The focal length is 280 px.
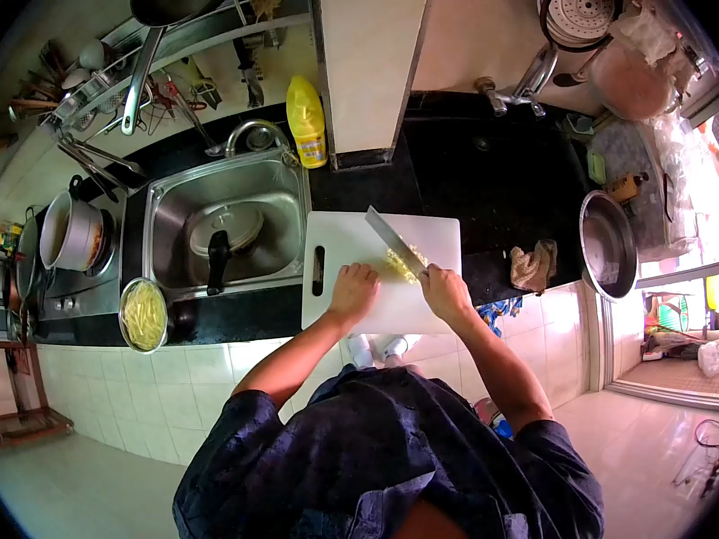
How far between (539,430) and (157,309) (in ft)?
2.58

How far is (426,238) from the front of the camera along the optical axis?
2.047 ft

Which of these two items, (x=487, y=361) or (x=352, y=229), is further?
(x=352, y=229)

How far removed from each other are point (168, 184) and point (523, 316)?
1691 mm

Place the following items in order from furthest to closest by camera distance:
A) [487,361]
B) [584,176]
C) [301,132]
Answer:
1. [584,176]
2. [301,132]
3. [487,361]

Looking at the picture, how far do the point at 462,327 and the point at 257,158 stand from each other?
0.62 m

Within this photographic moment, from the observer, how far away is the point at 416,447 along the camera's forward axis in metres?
0.24

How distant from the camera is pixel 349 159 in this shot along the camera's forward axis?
61.9 cm

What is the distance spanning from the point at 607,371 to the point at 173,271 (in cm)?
220.7

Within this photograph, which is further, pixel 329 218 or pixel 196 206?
pixel 196 206

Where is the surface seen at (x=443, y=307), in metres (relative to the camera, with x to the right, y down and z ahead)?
(0.143, 0.065, 0.454)

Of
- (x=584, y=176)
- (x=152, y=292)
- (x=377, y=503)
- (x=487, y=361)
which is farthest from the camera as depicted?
(x=584, y=176)

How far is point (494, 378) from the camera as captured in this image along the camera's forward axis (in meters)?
0.38

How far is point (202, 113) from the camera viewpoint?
59.3 cm

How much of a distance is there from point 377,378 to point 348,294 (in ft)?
0.55

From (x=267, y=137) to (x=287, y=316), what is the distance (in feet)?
1.53

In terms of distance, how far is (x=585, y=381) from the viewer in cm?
117.9

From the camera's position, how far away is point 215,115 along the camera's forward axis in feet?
1.95

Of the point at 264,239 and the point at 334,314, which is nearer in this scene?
the point at 334,314

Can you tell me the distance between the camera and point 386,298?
1212mm

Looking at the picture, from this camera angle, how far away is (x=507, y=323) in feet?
4.29

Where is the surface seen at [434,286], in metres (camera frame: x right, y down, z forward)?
(0.133, 0.030, 0.480)

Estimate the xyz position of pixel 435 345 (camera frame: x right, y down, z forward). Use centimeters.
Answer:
(37.2, 37.2, 127.8)
